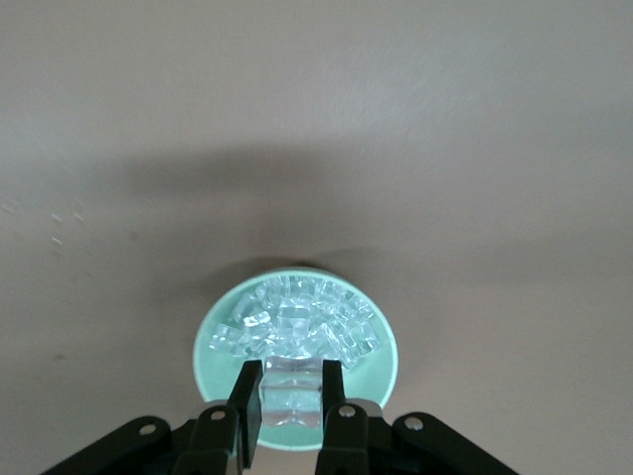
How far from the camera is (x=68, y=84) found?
0.862ft

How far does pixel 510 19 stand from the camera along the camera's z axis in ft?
0.828

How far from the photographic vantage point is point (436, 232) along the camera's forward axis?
0.944ft

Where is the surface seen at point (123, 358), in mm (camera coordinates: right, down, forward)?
(-157, 99, 314)

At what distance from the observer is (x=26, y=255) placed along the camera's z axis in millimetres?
293

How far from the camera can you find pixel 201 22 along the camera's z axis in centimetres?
25.3

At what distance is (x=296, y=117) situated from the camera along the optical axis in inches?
10.54

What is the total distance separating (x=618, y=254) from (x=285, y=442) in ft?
0.935

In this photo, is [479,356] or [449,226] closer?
[449,226]

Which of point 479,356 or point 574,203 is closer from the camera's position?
point 574,203

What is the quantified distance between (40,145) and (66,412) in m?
0.221

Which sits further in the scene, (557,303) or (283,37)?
(557,303)

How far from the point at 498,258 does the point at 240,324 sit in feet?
0.646

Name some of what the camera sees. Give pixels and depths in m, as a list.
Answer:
- bowl (220, 329): 0.264 m

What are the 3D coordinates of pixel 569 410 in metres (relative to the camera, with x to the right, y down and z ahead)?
(0.215, 0.147, 0.326)

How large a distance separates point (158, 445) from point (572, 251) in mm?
305

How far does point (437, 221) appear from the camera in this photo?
286mm

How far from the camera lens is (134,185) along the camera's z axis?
0.280 meters
